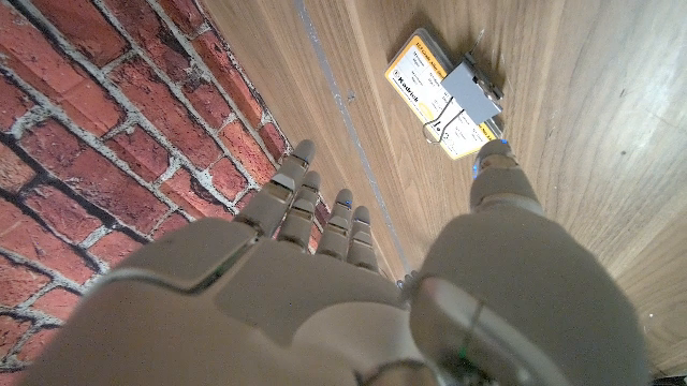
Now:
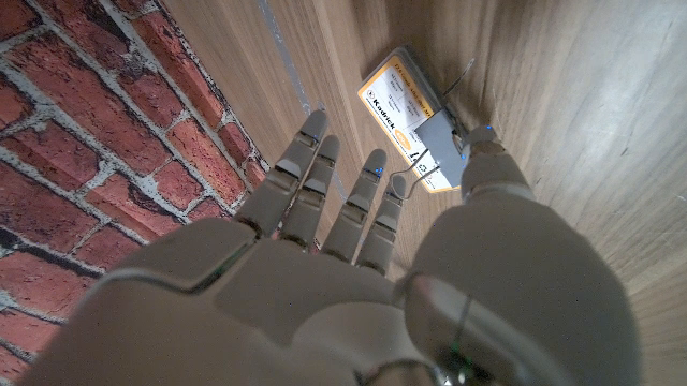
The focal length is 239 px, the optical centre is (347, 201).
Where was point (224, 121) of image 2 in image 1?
[263, 122]
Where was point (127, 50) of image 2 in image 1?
[188, 65]
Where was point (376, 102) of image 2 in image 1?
[401, 80]
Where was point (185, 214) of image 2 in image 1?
[233, 205]
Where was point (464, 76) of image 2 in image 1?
[476, 46]
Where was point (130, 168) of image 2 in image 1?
[191, 164]
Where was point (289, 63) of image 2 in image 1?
[323, 60]
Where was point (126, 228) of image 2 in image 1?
[188, 215]
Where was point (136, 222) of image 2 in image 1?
[196, 210]
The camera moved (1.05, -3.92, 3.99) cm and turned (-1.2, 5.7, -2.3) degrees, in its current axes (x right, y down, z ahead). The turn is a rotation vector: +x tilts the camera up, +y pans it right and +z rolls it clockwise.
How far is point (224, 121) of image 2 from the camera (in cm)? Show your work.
Same point in image 1: (263, 122)
Lens distortion: small
With the camera's turn undone = (263, 122) rotated by (1.2, -5.7, 2.3) degrees = (238, 109)
Parallax in x = 238 − 224 = 14 px
Pixels from centre = 238 − 347 = -109 px
Depth = (focal length × move right − pixels from centre × move ahead) ÷ parallax = (239 × 1.05 − (-109) × 3.99) ÷ 14 = (250.95 − (-434.91)) ÷ 14 = 685.86 ÷ 14 = 49.0 cm
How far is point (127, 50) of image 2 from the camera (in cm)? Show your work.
Same point in image 1: (188, 65)
Lens distortion: small, but non-square pixels can throw off triangulation
Depth by eye ≈ 35.6 cm
